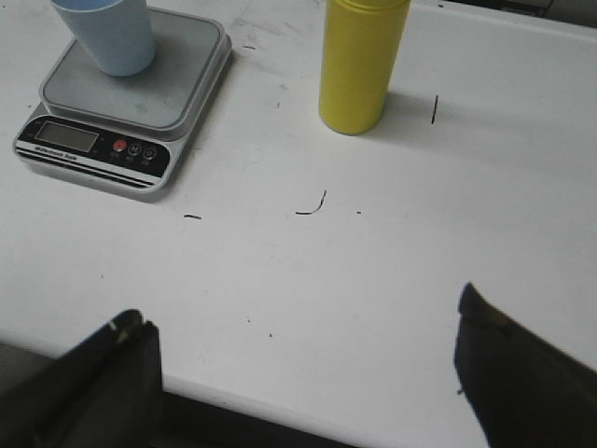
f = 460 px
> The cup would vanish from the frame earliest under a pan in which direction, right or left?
Right
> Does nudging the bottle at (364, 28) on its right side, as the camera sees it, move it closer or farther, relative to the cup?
Closer
